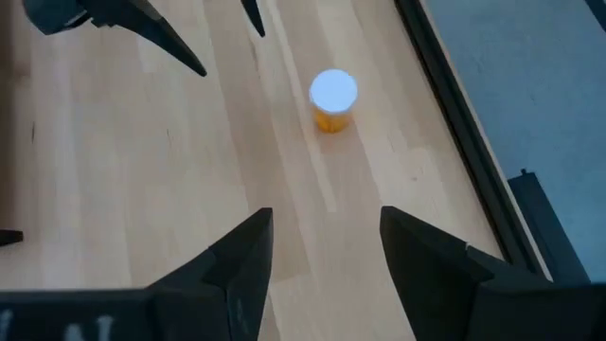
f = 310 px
Q: In which direction and by how much should the end effector translate sideways to align with the bottle at (332,99)?
A: Right 0.7 in.
Q: Determine if the end effector, advanced 6 in along its pointing direction, would still be short of the bottle at (332,99).
[A] Yes
[B] No
A: A
Q: For the hand to aim right at the bottle at (332,99), up or down according to its camera?
[A] down
[B] up
A: B
